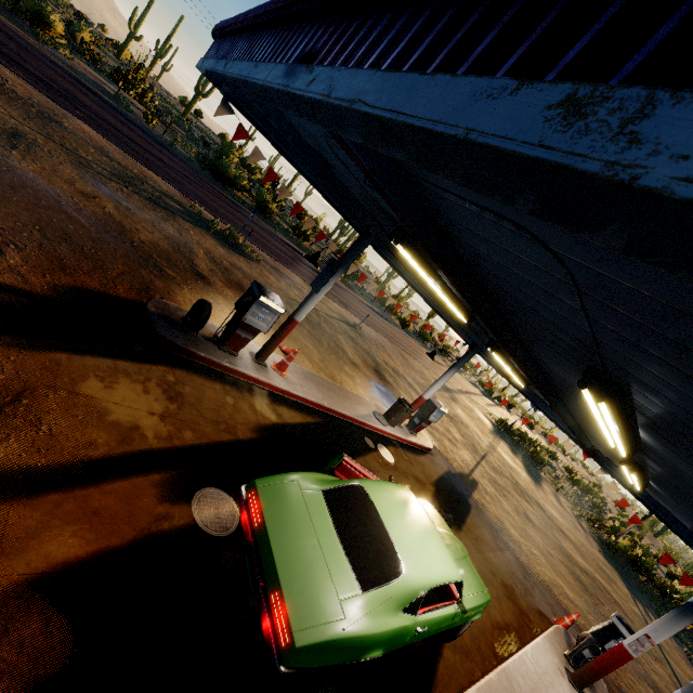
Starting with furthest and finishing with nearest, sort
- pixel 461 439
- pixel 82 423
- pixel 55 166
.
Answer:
pixel 461 439 > pixel 55 166 > pixel 82 423

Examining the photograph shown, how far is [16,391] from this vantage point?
3840 mm

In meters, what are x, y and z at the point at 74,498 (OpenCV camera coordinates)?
(-2.69, 1.50, 3.42)

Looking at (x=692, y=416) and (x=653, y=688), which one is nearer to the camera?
(x=692, y=416)

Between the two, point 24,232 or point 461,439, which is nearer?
point 24,232

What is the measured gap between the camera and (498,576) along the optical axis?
30.7ft

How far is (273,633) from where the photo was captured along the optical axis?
3.10 m

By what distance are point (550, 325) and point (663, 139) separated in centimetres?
286

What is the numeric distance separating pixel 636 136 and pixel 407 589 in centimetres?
445

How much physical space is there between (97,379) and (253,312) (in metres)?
2.98

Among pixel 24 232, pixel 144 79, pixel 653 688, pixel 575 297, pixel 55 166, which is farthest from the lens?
pixel 144 79

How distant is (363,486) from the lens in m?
4.69

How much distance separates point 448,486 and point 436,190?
1154 cm

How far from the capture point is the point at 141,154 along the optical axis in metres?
14.8

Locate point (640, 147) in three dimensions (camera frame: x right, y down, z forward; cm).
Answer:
(55, -37, 65)

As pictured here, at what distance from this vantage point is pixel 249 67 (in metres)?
3.26

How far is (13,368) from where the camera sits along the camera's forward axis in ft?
13.2

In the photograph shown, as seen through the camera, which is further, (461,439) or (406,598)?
(461,439)

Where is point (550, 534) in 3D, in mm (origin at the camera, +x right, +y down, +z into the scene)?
(10207, 9395, 17328)

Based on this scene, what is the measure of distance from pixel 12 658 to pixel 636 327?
14.8ft

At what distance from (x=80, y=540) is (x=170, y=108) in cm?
5238

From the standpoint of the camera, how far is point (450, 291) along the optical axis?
672cm

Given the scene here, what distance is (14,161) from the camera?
7.33 metres
